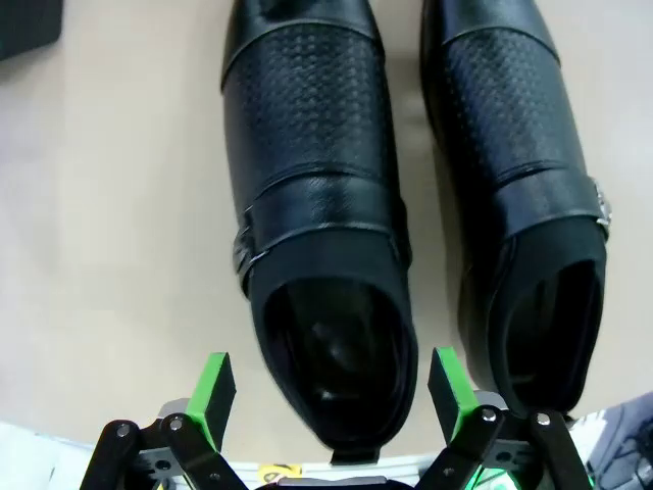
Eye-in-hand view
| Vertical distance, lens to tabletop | 21.2 centimeters. |
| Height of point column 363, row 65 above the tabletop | 4.4 centimeters. |
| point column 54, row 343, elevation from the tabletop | 0.0 centimeters. |
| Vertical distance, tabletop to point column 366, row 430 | 9.3 centimeters. |
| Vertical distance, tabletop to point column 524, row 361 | 7.2 centimeters. |
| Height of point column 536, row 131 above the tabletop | 6.7 centimeters. |
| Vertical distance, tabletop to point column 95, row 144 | 0.0 centimeters. |
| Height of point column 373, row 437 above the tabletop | 9.4 centimeters. |
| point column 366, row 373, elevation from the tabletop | 8.6 centimeters. |
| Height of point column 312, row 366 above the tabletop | 8.5 centimeters. |
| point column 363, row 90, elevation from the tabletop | 5.1 centimeters. |
